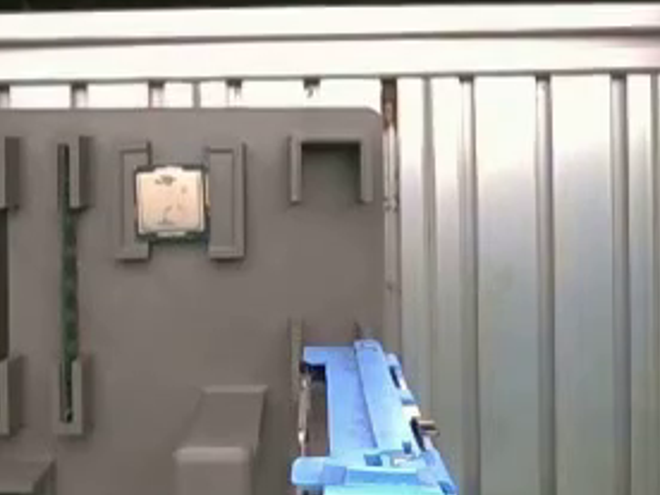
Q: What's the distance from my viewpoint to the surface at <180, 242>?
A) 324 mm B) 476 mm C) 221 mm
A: B) 476 mm
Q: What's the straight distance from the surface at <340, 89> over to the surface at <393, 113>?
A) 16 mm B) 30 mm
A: B) 30 mm
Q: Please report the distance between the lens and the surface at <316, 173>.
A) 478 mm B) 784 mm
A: A) 478 mm
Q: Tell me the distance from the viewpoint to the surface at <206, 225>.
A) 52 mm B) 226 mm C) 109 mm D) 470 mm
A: D) 470 mm
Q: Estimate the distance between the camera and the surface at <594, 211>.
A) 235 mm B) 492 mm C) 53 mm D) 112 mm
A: B) 492 mm
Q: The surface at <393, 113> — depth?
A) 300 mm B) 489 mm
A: B) 489 mm
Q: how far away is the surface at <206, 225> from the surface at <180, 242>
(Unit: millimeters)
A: 17 mm
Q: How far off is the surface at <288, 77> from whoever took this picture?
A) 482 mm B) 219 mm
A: A) 482 mm
